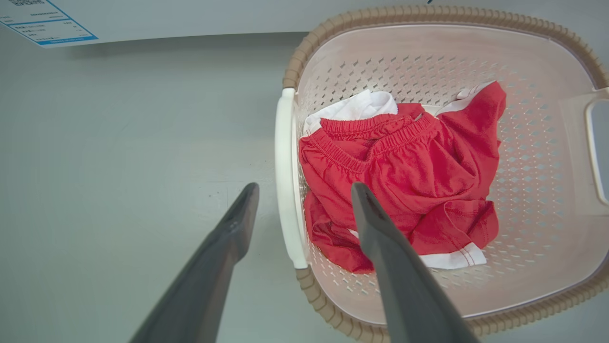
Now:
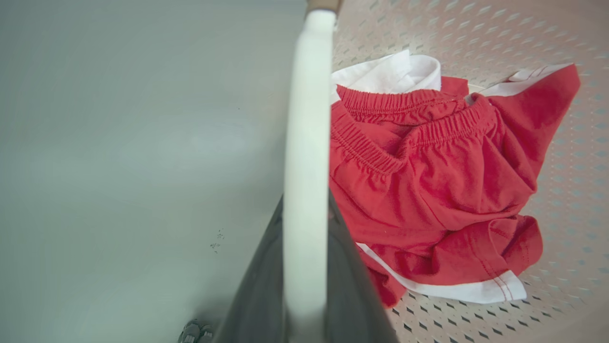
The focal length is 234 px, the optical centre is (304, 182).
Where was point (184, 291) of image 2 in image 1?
out of view
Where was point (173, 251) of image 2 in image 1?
out of view
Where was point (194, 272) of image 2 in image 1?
out of view
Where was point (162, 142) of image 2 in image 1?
out of view
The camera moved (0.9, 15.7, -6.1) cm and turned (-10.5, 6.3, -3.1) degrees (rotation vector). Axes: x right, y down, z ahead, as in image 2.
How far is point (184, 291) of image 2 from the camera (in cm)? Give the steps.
Match in image 1: out of view, so can't triangulate
Depth ~ 26.3 cm
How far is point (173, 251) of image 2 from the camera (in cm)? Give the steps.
Match in image 1: out of view, so can't triangulate
Depth ~ 26.5 cm
